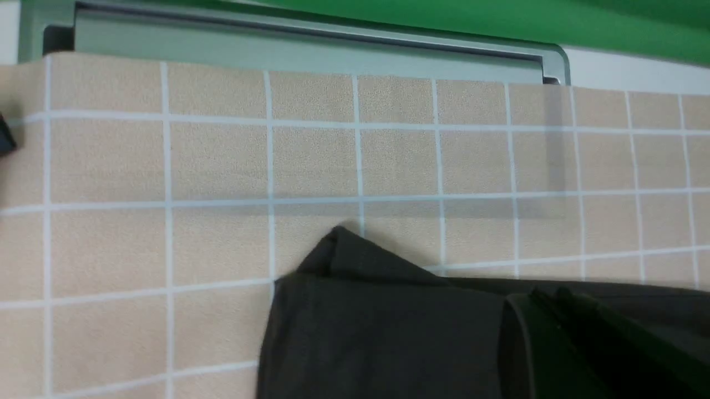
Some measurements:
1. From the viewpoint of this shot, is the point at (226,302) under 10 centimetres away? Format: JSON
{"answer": false}
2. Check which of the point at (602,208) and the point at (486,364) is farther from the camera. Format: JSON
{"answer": "point at (602,208)"}
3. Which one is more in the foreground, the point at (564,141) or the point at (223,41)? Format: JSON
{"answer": "point at (223,41)"}
